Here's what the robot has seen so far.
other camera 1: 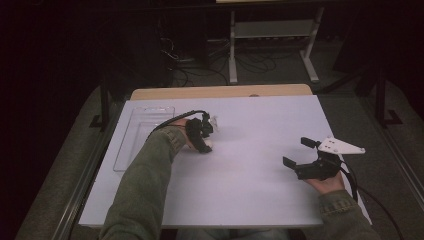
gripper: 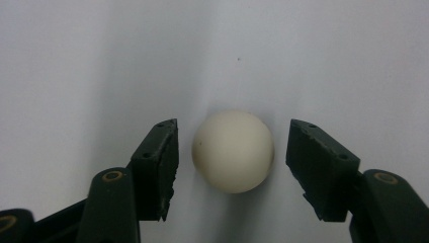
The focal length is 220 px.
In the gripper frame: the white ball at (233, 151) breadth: 3.6 cm
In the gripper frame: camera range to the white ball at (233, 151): 8.9 cm
